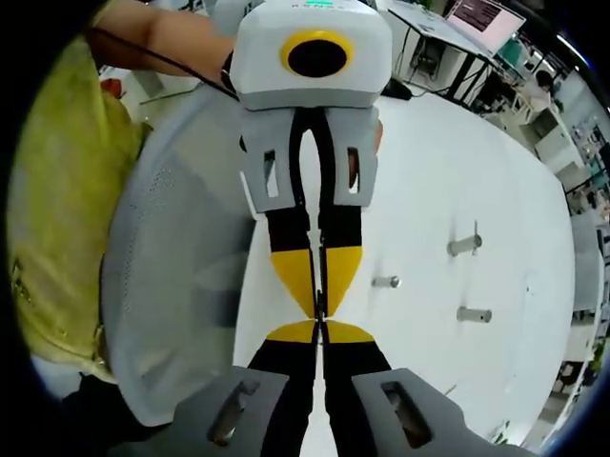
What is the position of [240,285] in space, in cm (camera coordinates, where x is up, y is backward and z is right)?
(-8.1, -29.1, -11.5)

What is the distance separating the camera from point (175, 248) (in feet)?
0.64

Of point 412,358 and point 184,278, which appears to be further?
point 412,358

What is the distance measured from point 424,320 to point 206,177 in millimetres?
362

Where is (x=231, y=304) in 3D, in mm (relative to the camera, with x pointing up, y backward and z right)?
(-107, -272, -126)

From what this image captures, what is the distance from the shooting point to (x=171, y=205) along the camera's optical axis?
18.6 cm

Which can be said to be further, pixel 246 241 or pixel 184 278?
pixel 246 241

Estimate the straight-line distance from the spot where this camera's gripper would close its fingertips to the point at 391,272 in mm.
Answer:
171

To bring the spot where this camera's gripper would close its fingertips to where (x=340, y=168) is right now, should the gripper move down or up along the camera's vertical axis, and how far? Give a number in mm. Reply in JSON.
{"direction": "up", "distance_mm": 96}

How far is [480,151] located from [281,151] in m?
0.50

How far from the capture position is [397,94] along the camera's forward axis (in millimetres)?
349

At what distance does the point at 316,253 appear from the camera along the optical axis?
26.8 cm

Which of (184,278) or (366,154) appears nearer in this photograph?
(366,154)

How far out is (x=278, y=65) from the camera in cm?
6.4

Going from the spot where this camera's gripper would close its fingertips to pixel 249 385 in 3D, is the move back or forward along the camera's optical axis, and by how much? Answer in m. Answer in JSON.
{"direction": "back", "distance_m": 0.076}

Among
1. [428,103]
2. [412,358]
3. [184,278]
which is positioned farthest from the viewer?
[428,103]

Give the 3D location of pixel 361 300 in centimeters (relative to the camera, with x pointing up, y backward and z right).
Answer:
(-9.0, -25.3, 6.2)

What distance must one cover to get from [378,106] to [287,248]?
392 mm

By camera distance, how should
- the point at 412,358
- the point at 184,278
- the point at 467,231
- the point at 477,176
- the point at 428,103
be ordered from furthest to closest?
the point at 428,103, the point at 477,176, the point at 467,231, the point at 412,358, the point at 184,278

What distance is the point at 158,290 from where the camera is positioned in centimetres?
17.1

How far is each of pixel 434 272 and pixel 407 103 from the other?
368mm

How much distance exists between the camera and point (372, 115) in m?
0.10

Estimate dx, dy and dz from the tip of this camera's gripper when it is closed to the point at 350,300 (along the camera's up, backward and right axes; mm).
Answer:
(-27, -127, 42)

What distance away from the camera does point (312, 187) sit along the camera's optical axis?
29.3cm

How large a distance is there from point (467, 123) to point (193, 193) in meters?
0.61

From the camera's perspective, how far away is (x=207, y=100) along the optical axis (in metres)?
0.19

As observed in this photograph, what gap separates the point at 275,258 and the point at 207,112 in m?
0.23
